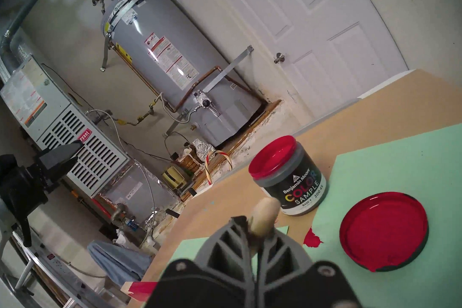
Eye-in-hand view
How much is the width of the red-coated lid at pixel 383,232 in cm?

7.1

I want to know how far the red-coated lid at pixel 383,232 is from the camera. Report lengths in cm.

15.9

